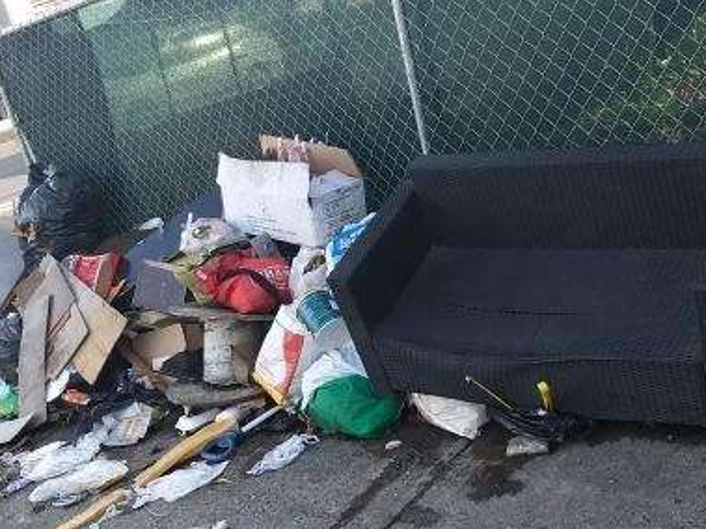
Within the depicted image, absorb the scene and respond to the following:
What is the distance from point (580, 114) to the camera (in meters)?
4.04

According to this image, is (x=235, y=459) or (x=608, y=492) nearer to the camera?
(x=608, y=492)

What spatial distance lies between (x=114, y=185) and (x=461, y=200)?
3.17m

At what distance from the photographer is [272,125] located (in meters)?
5.36

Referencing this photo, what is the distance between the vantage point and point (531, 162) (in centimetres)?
395

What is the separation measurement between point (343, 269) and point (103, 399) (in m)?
1.86

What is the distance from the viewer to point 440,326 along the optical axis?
3.81 metres

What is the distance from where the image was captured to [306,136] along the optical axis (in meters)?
5.19

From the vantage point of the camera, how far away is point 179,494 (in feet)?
13.1

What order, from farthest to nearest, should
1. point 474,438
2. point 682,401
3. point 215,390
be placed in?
point 215,390 > point 474,438 > point 682,401

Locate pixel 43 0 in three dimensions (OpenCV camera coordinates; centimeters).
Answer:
(-1089, -927, 3499)

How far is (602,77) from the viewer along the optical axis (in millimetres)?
3926

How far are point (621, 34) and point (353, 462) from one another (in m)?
1.93

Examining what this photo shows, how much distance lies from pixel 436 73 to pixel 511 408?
1625mm

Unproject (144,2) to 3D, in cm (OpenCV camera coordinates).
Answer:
(-120, -150, 571)

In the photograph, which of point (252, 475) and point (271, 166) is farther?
point (271, 166)

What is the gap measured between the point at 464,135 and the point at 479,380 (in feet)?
4.43

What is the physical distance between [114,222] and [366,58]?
2.69 meters

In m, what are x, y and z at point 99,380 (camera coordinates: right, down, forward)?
(-1.31, 0.60, 5.10)

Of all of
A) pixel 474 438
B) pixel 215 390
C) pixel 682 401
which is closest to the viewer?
pixel 682 401

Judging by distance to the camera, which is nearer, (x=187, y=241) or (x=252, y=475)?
(x=252, y=475)

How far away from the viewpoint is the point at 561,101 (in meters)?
4.08

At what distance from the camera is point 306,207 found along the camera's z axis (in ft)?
15.6
